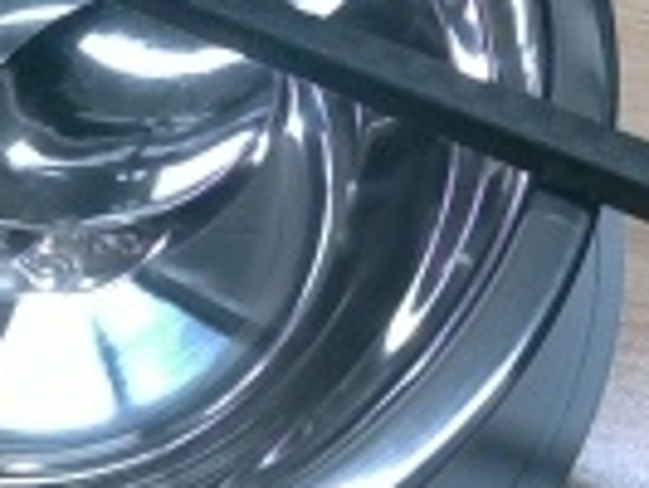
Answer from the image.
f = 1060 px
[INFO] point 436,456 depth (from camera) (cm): 9.2
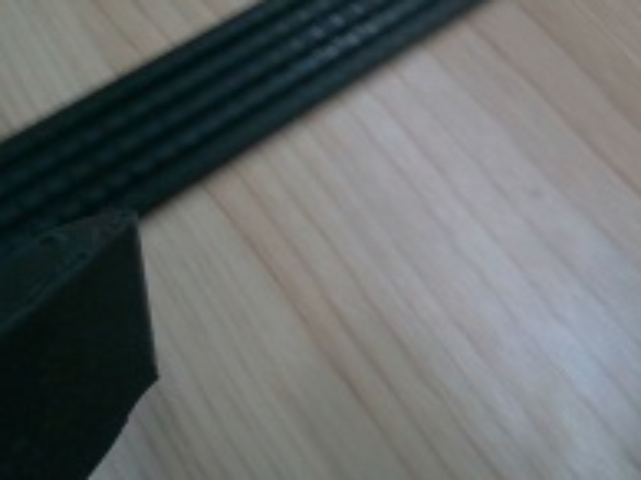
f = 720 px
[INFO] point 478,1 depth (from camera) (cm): 14.4
